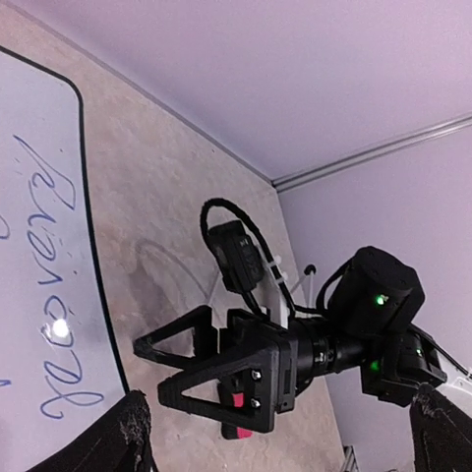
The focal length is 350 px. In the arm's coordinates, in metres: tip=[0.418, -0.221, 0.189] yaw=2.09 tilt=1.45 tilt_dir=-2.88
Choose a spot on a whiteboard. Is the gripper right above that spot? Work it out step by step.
Whiteboard: at (34, 387)
Going straight down, the gripper lands at: (13, 420)
Offset right in the image ≈ 0.007 m
Offset up in the image ≈ 0.028 m
Image right, in the arm's axes = (cos(yaw), sin(yaw)) = (cos(2.09), sin(2.09)) = (-0.496, 0.868)
Image up, in the arm's axes = (-sin(yaw), cos(yaw)) = (-0.868, -0.496)
Move = offset right × image right + offset up × image up = 0.007 × (-0.496, 0.868) + 0.028 × (-0.868, -0.496) = (-0.028, -0.008) m
Target = tip + move = (0.418, -0.221) + (-0.028, -0.008) = (0.390, -0.229) m
Distance to move = √((-0.028)² + (-0.008)²) = 0.029 m
Lined up (within 0.02 m)? 0.029 ≥ 0.02, so no
